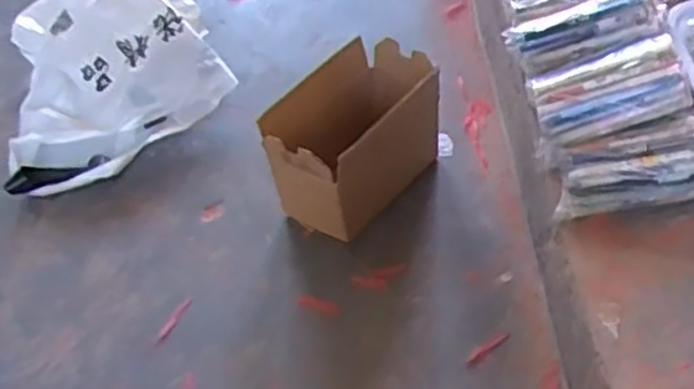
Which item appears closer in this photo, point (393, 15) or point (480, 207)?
point (480, 207)

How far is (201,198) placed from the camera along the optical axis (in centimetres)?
106.6

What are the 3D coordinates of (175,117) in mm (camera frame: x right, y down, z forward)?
(-243, -110, 1103)

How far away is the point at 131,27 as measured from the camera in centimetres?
110.4

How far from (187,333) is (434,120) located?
0.414 meters

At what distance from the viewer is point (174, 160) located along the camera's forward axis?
3.622 ft

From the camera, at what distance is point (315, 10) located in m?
1.286

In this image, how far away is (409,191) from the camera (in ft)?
3.359

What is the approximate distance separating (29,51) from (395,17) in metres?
0.555

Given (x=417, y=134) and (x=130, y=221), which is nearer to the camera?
(x=417, y=134)

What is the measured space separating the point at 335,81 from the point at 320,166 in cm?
13.6

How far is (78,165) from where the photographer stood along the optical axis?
3.748ft

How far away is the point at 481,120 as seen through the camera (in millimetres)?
1101

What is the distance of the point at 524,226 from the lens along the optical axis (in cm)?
96.7

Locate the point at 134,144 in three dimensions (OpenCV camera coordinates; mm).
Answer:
(-299, -71, 1100)

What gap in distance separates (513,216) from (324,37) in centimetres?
45.4

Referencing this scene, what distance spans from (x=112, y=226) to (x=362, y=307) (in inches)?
15.39

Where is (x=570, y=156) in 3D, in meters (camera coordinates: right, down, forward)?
(0.230, -0.039, 0.756)

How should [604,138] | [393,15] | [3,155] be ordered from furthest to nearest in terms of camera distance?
[393,15]
[3,155]
[604,138]

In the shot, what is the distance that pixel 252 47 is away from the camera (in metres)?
1.247

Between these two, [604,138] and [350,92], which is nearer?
[604,138]

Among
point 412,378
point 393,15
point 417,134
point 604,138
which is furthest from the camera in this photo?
point 393,15

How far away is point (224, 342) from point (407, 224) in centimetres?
27.6
